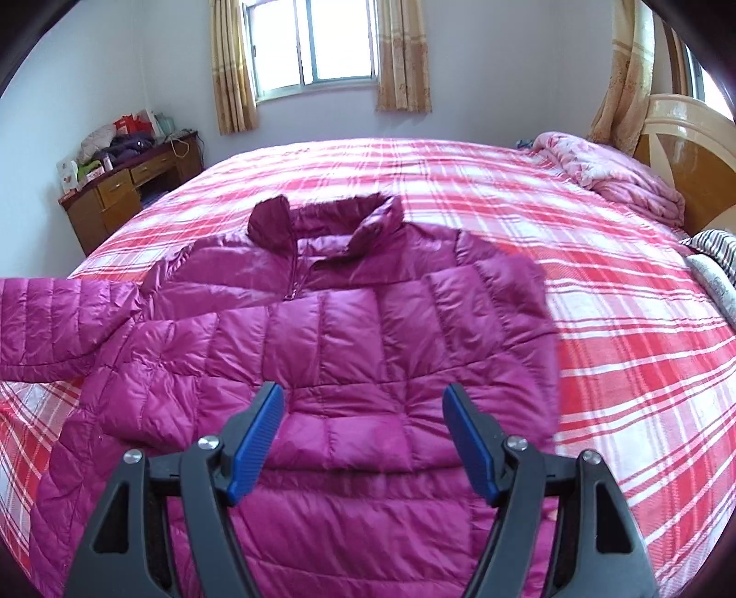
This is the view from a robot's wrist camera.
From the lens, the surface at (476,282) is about 222 millimetres away.
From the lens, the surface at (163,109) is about 1597 millimetres away.
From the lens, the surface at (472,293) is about 215 millimetres away.
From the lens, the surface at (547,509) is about 109 millimetres away.
